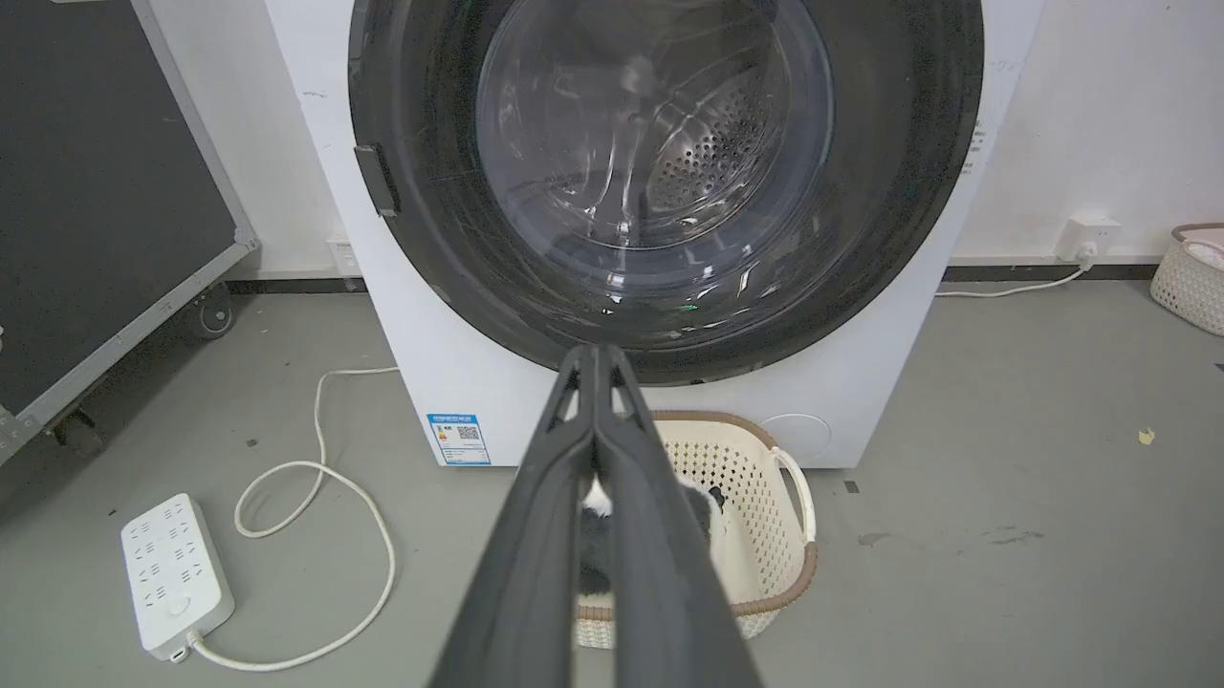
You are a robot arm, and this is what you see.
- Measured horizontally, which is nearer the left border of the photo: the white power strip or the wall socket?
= the white power strip
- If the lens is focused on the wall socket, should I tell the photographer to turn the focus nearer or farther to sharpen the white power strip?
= nearer
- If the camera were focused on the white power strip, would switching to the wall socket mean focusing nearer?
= no
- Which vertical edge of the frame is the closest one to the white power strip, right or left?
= left
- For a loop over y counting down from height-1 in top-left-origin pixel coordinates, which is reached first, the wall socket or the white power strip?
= the white power strip
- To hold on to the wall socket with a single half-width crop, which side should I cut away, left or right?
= left
